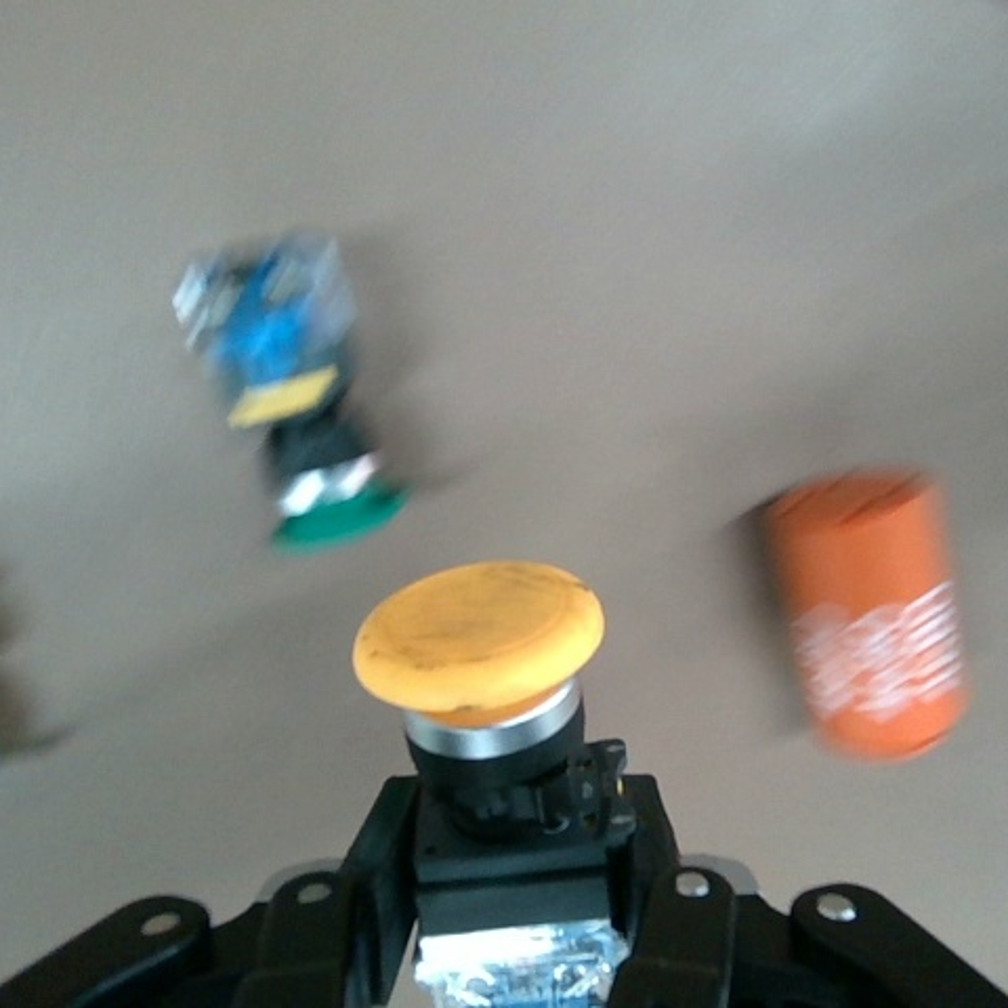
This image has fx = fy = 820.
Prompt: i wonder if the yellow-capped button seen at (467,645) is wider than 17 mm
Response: Yes

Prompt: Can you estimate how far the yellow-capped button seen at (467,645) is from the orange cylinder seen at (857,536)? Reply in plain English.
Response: They're about 145 mm apart.

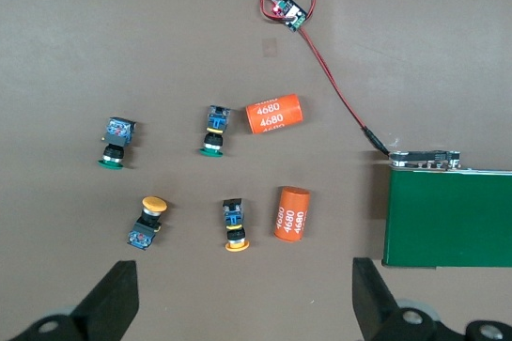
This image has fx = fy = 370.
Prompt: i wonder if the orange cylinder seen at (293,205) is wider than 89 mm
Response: No

